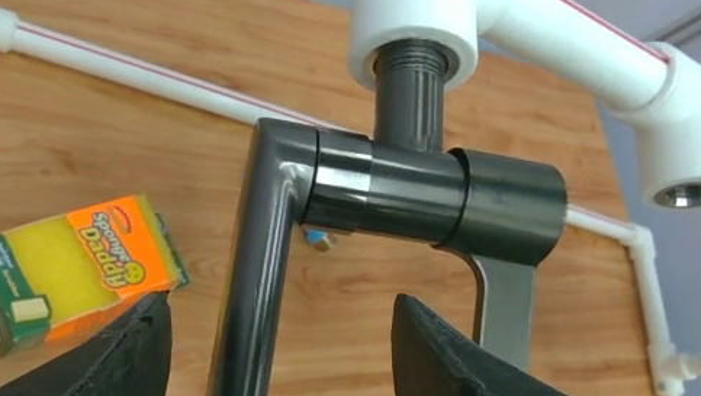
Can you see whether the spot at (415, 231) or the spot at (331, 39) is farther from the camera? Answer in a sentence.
The spot at (331, 39) is further away.
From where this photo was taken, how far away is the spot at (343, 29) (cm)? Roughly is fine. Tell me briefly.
About 77 cm.
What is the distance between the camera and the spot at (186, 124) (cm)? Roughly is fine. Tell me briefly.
Roughly 59 cm.
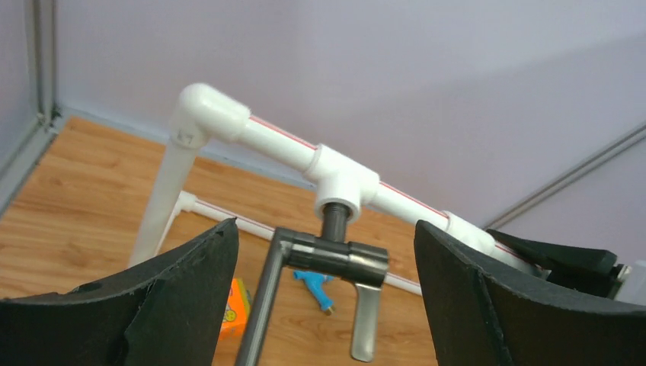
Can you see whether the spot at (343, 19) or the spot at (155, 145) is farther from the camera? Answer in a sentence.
The spot at (155, 145) is further away.
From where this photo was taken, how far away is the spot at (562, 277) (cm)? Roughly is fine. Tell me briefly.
About 33 cm.
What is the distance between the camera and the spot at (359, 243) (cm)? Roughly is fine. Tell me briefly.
Roughly 23 cm.
